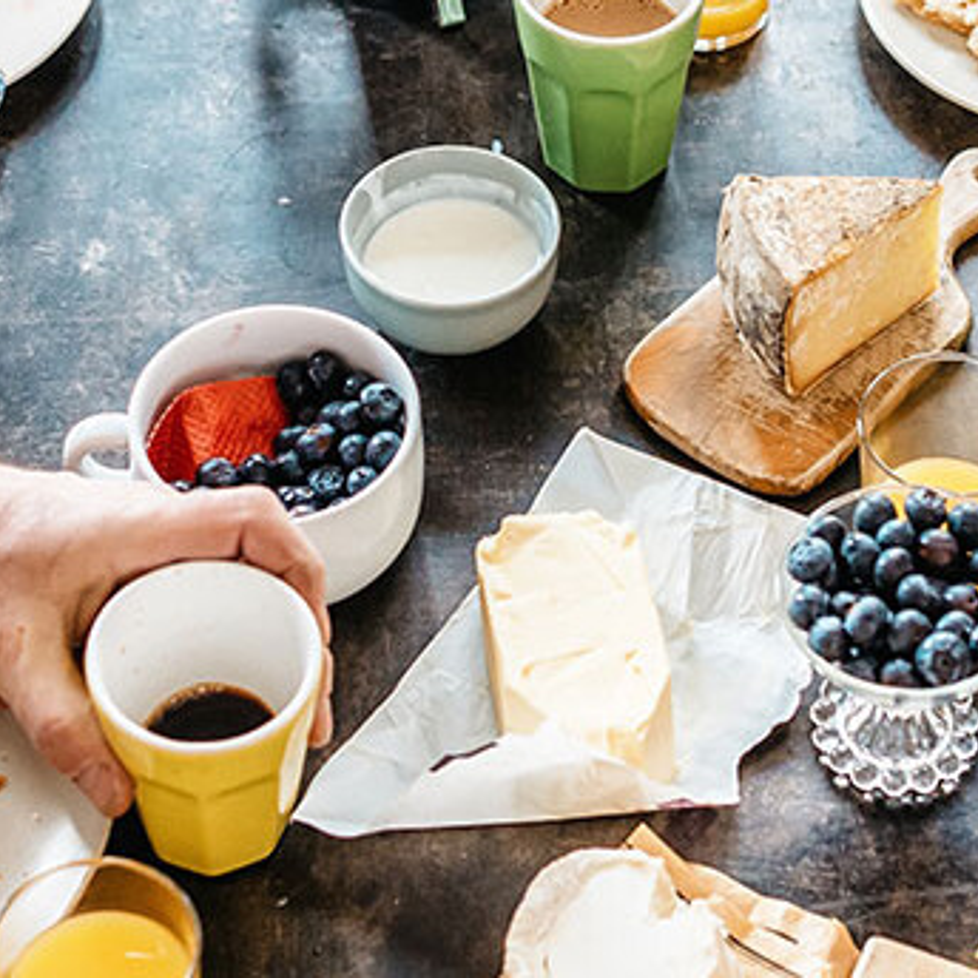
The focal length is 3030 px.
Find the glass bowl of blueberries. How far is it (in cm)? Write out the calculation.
Position in the image: (905, 635)
Edge pixels: (888, 805), (919, 490)
Apparent size = √((919 − 888)² + (805 − 490)²) = 317 px
Physical size ≈ 10.9 cm
Distance from the camera = focal length × physical size / apparent size = 3030 × 10.9 / 317 = 104.2 cm
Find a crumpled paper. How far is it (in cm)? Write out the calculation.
Position in the image: (555, 771)
Edge pixels: (334, 834), (800, 527)
Apparent size = √((800 − 334)² + (834 − 527)²) = 558 px
Physical size ≈ 20.4 cm
Distance from the camera = focal length × physical size / apparent size = 3030 × 20.4 / 558 = 110.8 cm
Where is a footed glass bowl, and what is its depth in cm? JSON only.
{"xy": [902, 715], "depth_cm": 108.3}
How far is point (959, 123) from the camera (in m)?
1.297
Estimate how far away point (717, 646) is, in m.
1.122
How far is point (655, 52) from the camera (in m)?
1.207
